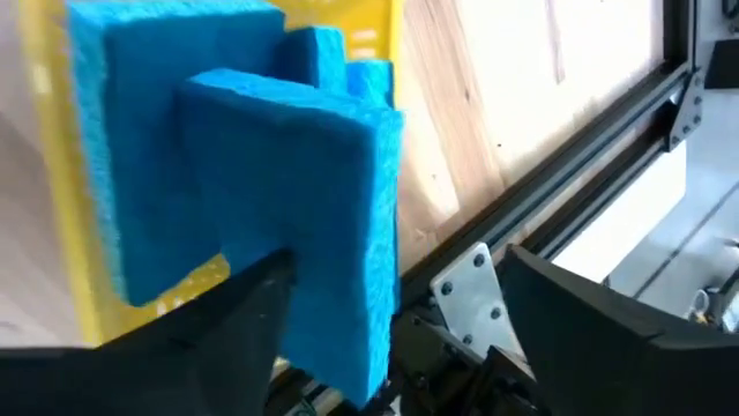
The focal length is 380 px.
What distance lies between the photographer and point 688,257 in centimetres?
288.6

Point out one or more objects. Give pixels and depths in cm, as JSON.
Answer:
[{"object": "blue rectangular sponges", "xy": [249, 173], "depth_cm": 10.3}]

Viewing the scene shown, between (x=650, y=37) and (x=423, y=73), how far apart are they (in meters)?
0.264

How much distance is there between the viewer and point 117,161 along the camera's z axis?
0.355 ft

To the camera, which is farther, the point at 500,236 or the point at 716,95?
the point at 716,95

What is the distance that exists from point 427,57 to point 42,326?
0.776 feet

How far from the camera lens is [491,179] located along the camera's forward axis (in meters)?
0.281

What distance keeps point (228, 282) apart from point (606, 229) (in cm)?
39.4

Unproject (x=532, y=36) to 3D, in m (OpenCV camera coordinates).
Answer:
(0.117, -0.120, 0.266)

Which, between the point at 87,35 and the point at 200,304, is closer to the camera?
the point at 200,304

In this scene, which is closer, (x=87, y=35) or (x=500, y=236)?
(x=87, y=35)

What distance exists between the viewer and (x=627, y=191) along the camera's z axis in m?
0.375

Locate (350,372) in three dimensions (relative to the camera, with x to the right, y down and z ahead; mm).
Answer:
(-5, 48, 109)

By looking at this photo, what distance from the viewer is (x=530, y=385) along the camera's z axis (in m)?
0.145

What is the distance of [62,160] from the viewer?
0.495 ft

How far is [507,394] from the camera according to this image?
5.62 inches

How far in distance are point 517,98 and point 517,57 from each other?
0.094 feet

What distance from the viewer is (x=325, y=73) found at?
0.407 feet
